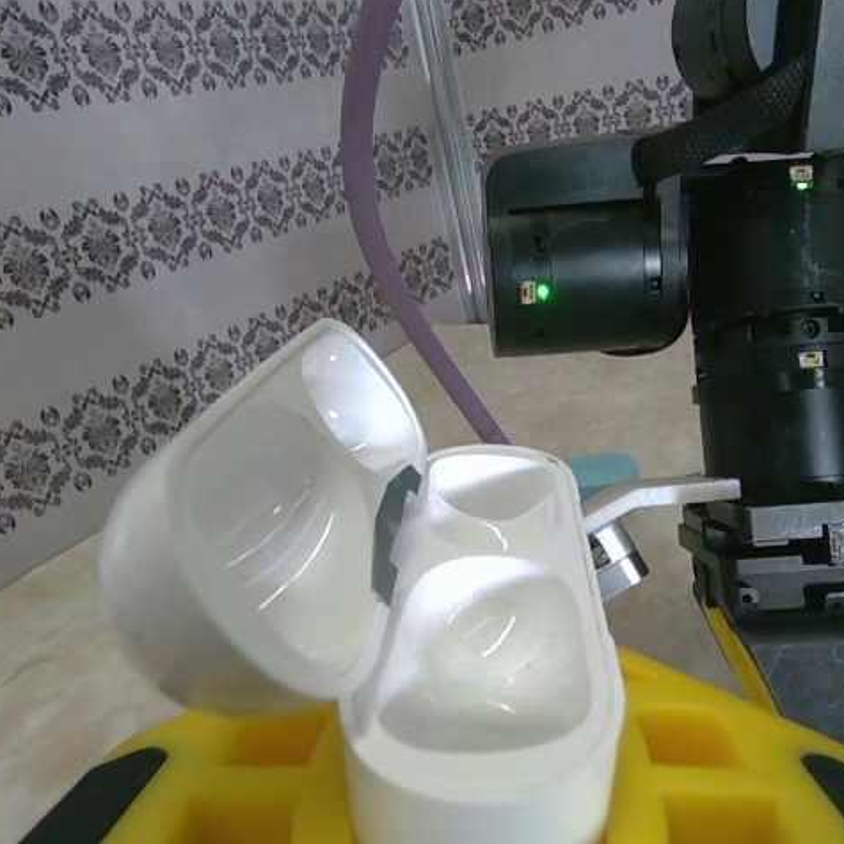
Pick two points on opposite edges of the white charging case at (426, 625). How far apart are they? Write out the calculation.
True size: about 4.3 cm
Endpoints: (178, 437), (614, 768)
Apparent size = sqrt((614 - 178)^2 + (768 - 437)^2) = 547 px
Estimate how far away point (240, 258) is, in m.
0.648
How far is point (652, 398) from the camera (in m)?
0.575
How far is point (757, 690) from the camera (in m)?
0.204
